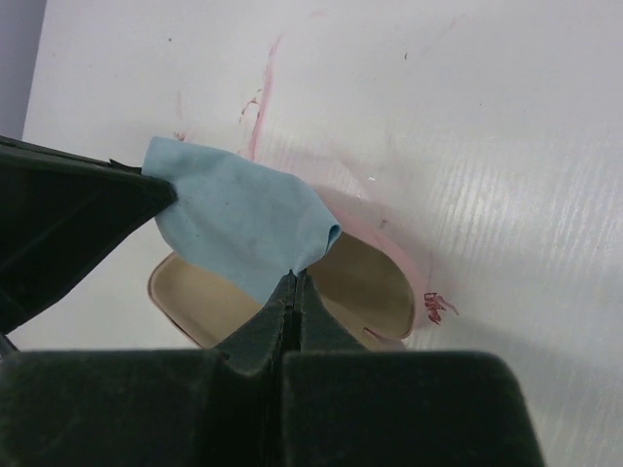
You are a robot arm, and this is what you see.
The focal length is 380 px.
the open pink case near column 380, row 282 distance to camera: 19.1 cm
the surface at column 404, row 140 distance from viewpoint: 19.9 cm
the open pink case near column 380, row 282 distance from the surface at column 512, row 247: 6.2 cm
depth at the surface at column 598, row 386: 14.9 cm
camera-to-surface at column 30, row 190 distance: 13.9 cm
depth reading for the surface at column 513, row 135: 17.1 cm
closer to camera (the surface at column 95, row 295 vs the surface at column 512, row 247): The surface at column 512, row 247
